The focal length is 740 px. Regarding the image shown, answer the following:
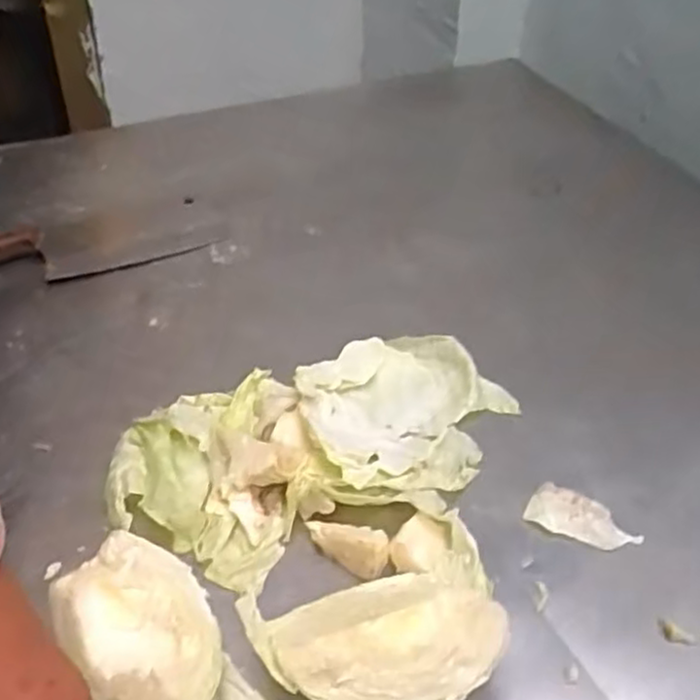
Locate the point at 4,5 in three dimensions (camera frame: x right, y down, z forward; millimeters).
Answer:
(-947, -945, 2031)

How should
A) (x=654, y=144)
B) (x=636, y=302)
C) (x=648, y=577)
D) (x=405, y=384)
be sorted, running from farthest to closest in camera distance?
1. (x=654, y=144)
2. (x=636, y=302)
3. (x=405, y=384)
4. (x=648, y=577)

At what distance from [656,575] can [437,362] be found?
24.1cm

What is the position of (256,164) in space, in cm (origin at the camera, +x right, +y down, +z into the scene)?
(-11.6, -22.9, 91.8)

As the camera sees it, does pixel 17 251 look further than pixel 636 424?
Yes

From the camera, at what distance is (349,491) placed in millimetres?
514

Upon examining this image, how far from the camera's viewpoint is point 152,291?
28.59 inches

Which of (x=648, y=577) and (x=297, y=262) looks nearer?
(x=648, y=577)

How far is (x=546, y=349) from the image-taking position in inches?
26.50

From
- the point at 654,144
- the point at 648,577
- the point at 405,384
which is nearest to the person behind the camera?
the point at 648,577

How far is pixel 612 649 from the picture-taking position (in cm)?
45.9

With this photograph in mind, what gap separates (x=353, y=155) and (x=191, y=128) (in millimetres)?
232

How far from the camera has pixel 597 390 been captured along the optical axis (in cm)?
64.8

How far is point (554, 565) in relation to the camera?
1.664 feet

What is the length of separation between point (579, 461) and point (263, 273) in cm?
36.1

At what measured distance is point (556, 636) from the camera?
1.532 ft

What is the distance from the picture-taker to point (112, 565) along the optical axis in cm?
43.9

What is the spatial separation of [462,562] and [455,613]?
0.047 m

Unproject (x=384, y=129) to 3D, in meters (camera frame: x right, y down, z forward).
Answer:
(0.046, -0.291, 0.981)

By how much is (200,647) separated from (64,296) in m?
0.425

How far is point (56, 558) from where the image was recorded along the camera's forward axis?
49.6 centimetres

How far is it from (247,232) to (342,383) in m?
0.272

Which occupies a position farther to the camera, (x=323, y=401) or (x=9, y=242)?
(x=9, y=242)
